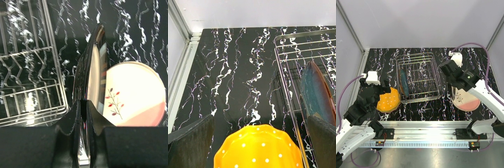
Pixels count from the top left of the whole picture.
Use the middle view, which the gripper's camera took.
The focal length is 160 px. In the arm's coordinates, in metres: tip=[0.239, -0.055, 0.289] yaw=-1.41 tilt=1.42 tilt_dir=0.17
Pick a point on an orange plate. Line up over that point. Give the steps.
Orange plate: pixel (257, 161)
Going straight down, the gripper lands at: (266, 165)
Error right in the image ~ -0.020 m
Error up in the image ~ 0.007 m
Image right, in the arm's axes = (cos(yaw), sin(yaw)) = (cos(-1.41), sin(-1.41)) = (0.160, -0.987)
Image up, in the arm's axes = (-sin(yaw), cos(yaw)) = (0.987, 0.160)
Move = error right * image right + error up * image up = -0.020 * (0.160, -0.987) + 0.007 * (0.987, 0.160) = (0.004, 0.021) m
Target = tip + move = (0.239, -0.055) + (0.004, 0.021) = (0.243, -0.034) m
Length of the move = sqrt(0.004**2 + 0.021**2) = 0.021 m
Already lined up (within 0.02 m)? 0.021 >= 0.02, so no
